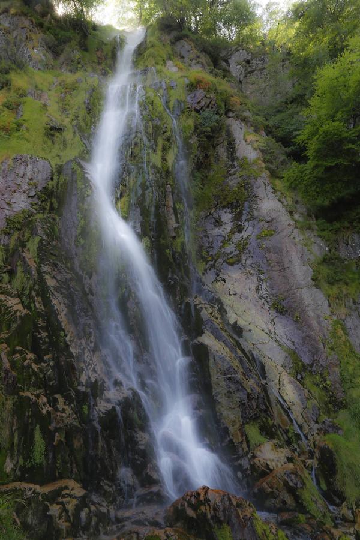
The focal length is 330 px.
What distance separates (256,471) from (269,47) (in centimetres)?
2851

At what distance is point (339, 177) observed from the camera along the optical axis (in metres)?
11.6

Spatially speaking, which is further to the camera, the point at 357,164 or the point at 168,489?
the point at 357,164

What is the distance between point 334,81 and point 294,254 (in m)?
6.25

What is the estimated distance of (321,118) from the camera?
11.8 meters

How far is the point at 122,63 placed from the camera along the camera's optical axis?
22.0m

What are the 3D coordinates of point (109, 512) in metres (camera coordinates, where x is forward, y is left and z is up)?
(5.79, 1.25, -4.30)

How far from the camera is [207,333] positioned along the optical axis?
368 inches

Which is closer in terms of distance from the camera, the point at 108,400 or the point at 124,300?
the point at 108,400

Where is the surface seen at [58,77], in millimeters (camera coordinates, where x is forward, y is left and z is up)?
(16391, 6101, 9686)

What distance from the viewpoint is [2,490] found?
15.4 ft

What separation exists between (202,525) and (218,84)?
769 inches

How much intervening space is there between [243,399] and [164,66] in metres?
19.5

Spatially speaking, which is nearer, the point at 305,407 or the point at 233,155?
the point at 305,407

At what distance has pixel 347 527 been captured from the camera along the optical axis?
6.42m

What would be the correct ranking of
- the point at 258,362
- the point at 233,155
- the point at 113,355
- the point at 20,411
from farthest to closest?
the point at 233,155 > the point at 258,362 > the point at 113,355 > the point at 20,411

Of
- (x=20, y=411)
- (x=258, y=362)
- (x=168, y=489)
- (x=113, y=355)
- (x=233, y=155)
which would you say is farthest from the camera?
(x=233, y=155)

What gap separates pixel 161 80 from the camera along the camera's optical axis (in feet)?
56.7

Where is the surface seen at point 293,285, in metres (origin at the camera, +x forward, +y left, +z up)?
(11.26, -3.92, -0.53)

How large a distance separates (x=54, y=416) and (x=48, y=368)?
0.88 m

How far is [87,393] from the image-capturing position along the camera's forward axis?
6.74 meters

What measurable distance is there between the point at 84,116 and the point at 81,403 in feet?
38.6

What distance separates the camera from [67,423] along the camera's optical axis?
6070 mm
